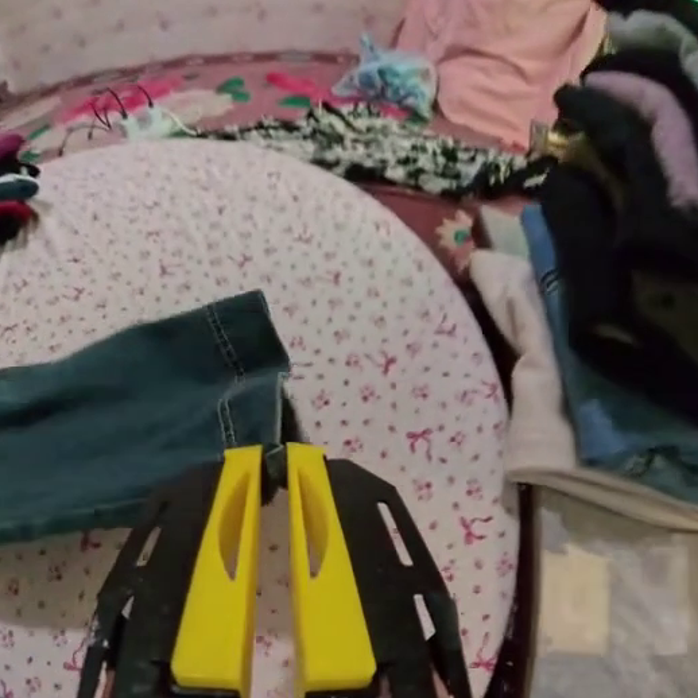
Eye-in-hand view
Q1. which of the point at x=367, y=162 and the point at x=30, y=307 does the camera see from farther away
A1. The point at x=367, y=162

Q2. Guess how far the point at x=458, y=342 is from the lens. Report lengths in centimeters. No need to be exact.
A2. 49 cm

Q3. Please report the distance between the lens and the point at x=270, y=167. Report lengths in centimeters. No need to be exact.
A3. 74 cm

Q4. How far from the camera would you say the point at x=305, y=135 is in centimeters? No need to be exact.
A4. 100 cm

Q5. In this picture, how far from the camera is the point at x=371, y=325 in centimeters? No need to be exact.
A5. 49 cm

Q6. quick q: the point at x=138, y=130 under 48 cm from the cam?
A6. No

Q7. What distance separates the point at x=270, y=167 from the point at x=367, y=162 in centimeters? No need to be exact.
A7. 30 cm

